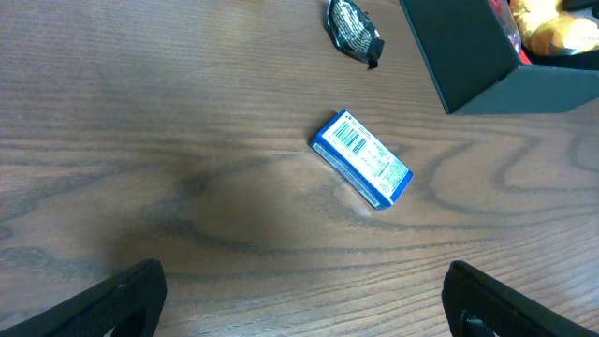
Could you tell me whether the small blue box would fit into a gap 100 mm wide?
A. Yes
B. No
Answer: A.
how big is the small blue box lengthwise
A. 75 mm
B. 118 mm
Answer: A.
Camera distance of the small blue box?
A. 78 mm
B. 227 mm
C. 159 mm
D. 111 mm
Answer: B.
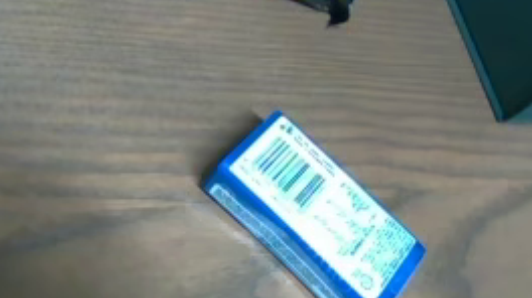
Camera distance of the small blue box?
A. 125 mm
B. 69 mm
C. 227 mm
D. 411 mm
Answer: C.
